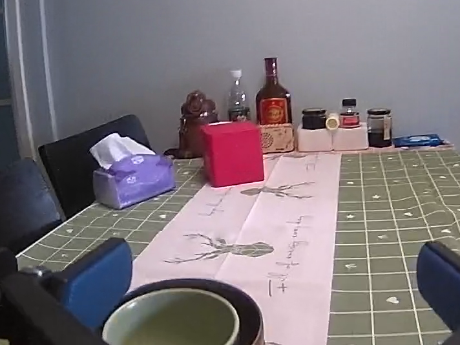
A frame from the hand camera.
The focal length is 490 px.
### depth check: the pale deer-print runner vs the purple tissue pack, which is farther
The purple tissue pack

### How wide does the hand have to open to take the purple tissue pack?
Approximately 9.3 cm

### If you stretched a string from the purple tissue pack at (138, 177) straight to the pale deer-print runner at (263, 238), how long would it be?
Approximately 33.7 cm

